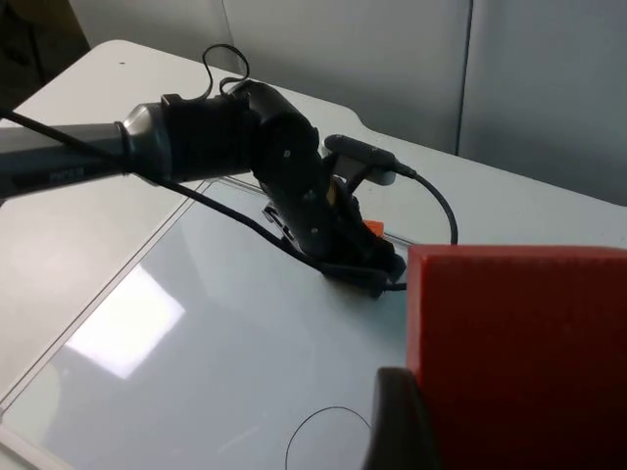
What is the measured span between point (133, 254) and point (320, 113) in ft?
1.11

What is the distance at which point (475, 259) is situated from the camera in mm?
102

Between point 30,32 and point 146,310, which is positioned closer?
point 146,310

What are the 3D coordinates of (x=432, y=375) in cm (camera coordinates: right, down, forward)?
(2.1, 2.1, 10.4)

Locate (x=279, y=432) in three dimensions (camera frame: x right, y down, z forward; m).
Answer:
(-0.030, 0.167, 0.554)

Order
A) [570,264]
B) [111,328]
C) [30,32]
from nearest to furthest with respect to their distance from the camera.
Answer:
[570,264] → [111,328] → [30,32]

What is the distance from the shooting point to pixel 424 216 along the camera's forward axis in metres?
0.71

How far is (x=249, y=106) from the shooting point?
0.43 meters

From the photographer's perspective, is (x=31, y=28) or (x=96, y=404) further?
(x=31, y=28)

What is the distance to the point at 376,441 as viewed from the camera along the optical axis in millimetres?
89

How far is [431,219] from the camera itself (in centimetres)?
70.7

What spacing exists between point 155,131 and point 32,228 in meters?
0.46

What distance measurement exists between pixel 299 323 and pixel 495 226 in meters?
0.26

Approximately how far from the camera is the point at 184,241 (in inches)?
28.33

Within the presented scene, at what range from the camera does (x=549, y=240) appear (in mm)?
670

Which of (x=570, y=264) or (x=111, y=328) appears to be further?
(x=111, y=328)

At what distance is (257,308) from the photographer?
644 millimetres

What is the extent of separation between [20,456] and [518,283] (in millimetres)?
597

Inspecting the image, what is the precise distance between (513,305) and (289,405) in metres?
0.49

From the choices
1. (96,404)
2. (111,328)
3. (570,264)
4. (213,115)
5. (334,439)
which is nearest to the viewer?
(570,264)

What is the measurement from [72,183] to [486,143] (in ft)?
1.92

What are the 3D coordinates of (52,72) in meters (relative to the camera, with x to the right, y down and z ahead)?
(-0.900, -0.622, 2.085)

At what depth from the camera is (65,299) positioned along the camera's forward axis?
685mm
